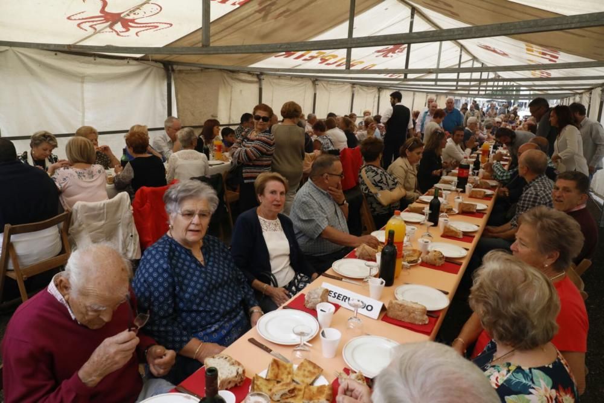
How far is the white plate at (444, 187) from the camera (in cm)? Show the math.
Endpoints: (434, 185), (455, 188)
Actual size: about 26.0 cm
Size in pixels = sqrt((455 - 434)^2 + (188 - 185)^2) = 21 px
Focal length: about 370 px
Depth = focal length * actual size / size in pixels = 370 * 26.0 / 21 = 458.1 cm
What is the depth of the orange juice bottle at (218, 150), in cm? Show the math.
Endpoints: (217, 138), (219, 160)
Actual size: about 35.4 cm
Size in pixels = sqrt((219 - 217)^2 + (160 - 138)^2) = 22 px
Depth = focal length * actual size / size in pixels = 370 * 35.4 / 22 = 595.4 cm
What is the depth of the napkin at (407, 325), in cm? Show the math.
Endpoints: (380, 320), (438, 318)
Actual size: about 27.0 cm
Size in pixels = sqrt((438 - 380)^2 + (320 - 318)^2) = 58 px
Depth = focal length * actual size / size in pixels = 370 * 27.0 / 58 = 172.2 cm
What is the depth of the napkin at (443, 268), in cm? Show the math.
Endpoints: (420, 261), (459, 270)
Actual size: about 25.6 cm
Size in pixels = sqrt((459 - 420)^2 + (270 - 261)^2) = 40 px
Depth = focal length * actual size / size in pixels = 370 * 25.6 / 40 = 236.8 cm
